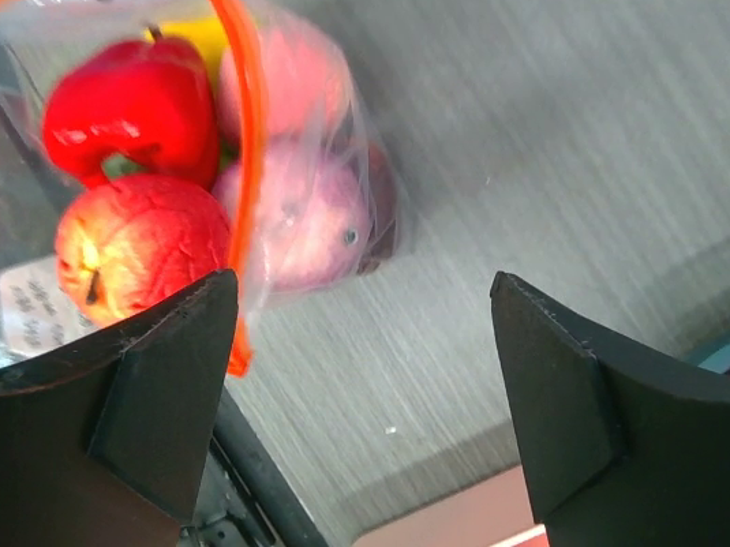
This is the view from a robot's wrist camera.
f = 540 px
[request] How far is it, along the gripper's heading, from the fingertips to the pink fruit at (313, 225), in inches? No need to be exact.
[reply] 3 in in the pointing direction.
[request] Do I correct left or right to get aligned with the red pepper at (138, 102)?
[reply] Left, as far as I can tell.
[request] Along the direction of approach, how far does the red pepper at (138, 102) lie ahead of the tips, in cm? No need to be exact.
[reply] 10 cm from the fingertips.
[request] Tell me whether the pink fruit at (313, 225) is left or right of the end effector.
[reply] From what I can see, left.
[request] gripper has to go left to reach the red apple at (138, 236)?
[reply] yes
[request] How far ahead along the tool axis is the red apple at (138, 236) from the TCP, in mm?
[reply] 38 mm more.
